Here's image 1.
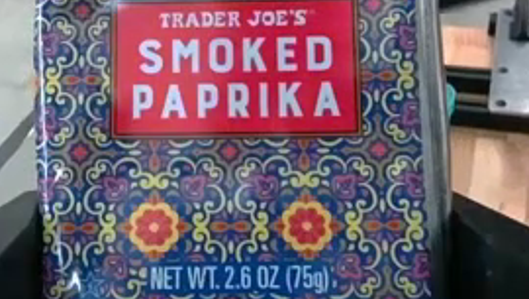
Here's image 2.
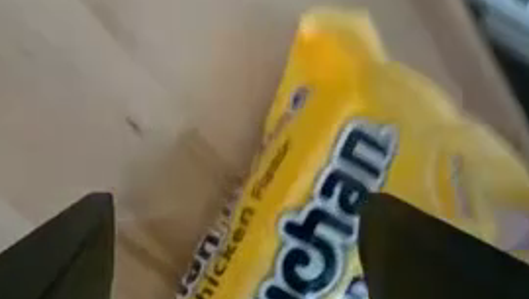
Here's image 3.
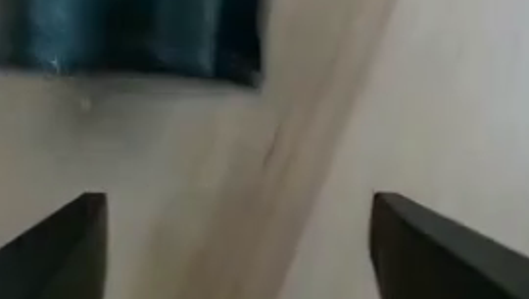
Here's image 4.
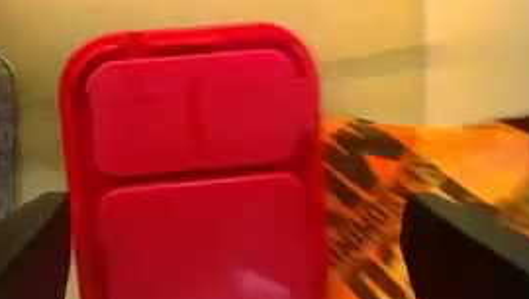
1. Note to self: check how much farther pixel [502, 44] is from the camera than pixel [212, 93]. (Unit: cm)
about 10.6 cm
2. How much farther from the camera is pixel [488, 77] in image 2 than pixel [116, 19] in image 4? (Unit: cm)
4.7 cm
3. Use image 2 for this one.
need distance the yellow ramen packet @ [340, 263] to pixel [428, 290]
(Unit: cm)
about 5.7 cm
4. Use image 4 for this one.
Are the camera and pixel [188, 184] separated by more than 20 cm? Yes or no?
no
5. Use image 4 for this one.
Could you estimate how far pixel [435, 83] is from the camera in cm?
about 21.0 cm
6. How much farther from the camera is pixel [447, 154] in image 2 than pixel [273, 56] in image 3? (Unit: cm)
3.1 cm
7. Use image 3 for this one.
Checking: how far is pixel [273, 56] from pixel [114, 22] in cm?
about 6.4 cm
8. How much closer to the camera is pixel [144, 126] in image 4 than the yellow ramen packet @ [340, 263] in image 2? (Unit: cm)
4.0 cm
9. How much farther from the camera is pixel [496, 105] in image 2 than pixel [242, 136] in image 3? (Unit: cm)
10.4 cm
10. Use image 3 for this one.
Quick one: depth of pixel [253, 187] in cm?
about 13.4 cm
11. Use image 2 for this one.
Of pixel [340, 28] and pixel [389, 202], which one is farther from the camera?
pixel [340, 28]
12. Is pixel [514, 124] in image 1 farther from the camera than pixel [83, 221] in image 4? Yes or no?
yes
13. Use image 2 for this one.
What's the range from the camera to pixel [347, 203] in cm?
about 14.4 cm
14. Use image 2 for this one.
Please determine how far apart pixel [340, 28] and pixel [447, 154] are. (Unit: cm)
about 4.3 cm
